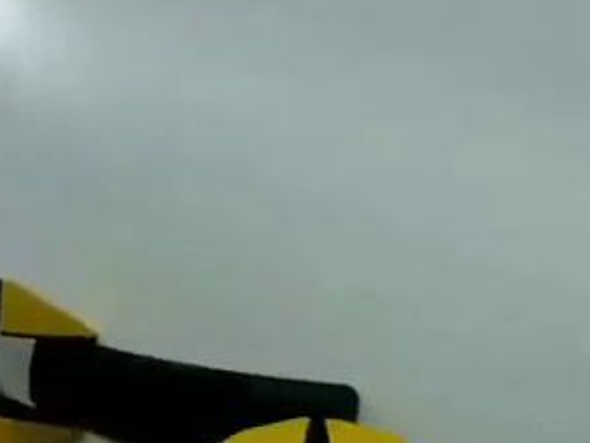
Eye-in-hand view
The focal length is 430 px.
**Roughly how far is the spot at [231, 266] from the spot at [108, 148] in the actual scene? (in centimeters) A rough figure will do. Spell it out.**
ten centimetres

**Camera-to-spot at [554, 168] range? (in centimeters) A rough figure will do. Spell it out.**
fourteen centimetres

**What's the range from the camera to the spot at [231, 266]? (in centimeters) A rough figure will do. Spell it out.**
sixteen centimetres

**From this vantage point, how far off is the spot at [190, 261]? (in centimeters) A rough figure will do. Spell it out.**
seventeen centimetres

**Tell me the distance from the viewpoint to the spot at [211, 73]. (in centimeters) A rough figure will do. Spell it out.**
twenty centimetres

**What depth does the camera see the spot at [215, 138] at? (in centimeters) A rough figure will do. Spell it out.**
nineteen centimetres

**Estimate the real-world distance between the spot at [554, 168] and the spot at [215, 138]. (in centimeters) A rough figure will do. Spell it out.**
fourteen centimetres

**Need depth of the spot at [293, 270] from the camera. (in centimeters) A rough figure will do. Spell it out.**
sixteen centimetres

